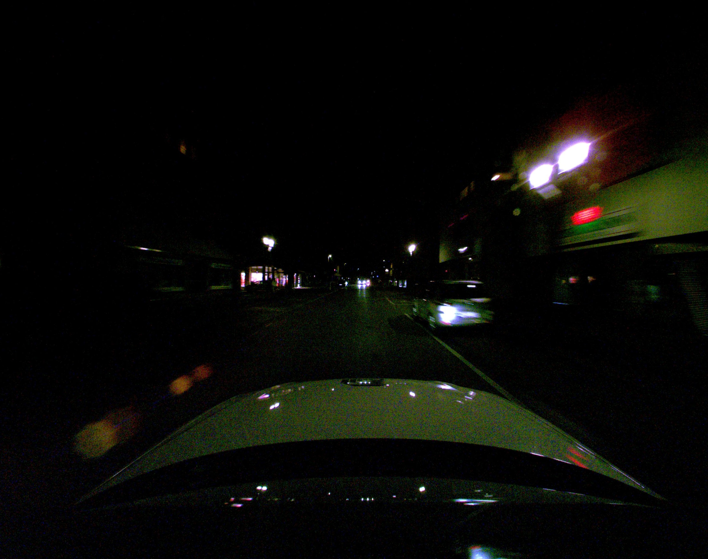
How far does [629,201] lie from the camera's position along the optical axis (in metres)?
7.35

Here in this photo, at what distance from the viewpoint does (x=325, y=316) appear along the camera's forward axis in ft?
37.2

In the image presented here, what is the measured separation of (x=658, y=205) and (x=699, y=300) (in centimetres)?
238

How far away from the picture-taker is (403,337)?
7053mm

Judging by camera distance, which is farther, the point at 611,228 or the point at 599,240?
the point at 599,240

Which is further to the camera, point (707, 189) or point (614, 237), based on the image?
point (614, 237)

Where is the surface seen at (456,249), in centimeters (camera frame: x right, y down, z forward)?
(755, -214, 2055)

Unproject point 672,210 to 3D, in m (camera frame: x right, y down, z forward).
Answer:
(7.47, -1.60, 6.30)

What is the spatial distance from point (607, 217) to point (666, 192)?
1.40 m

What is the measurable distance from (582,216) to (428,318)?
618 centimetres

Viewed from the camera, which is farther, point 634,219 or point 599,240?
point 599,240

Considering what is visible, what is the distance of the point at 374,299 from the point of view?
21.6m

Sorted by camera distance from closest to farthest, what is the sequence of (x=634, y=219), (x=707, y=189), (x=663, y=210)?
(x=707, y=189) < (x=663, y=210) < (x=634, y=219)

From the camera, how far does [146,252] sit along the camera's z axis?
50.3ft

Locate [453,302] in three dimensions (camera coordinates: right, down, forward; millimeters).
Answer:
(2505, 651, 7050)

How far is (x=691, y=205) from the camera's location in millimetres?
5935

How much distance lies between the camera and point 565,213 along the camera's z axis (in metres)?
9.65

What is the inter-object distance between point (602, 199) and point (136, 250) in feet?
68.9

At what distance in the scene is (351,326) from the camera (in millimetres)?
8904

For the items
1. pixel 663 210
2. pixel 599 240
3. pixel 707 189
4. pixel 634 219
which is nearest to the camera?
pixel 707 189

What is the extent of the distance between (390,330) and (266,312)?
6665 millimetres

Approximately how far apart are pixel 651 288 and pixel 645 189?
256 centimetres

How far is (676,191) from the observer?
6231 millimetres
